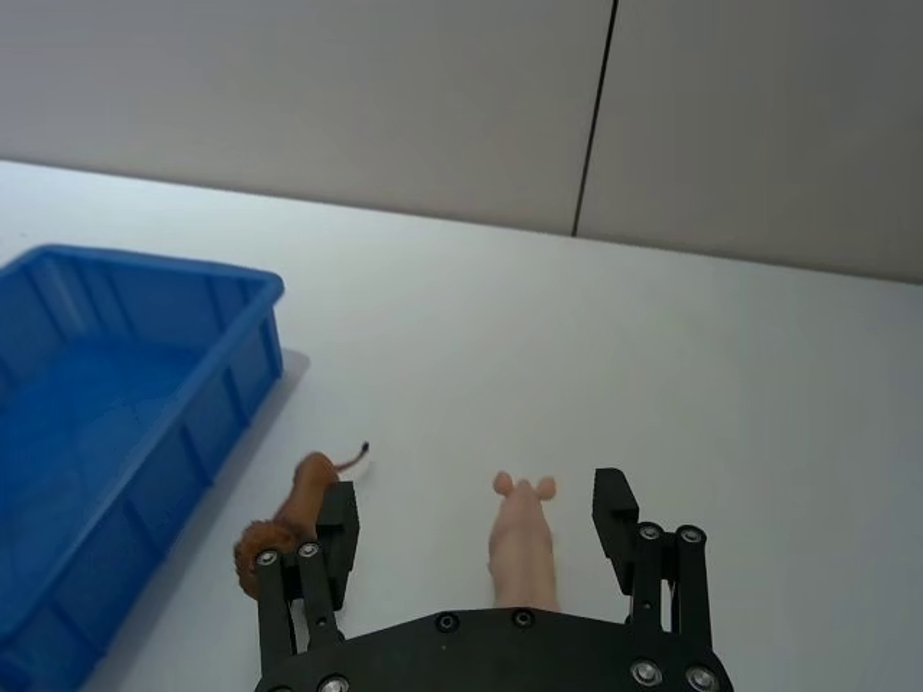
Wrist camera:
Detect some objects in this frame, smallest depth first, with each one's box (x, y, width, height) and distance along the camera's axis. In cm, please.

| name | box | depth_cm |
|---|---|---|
| brown toy lion | [234, 443, 135, 155] | 23.4 |
| blue plastic bin | [0, 247, 283, 444] | 37.9 |

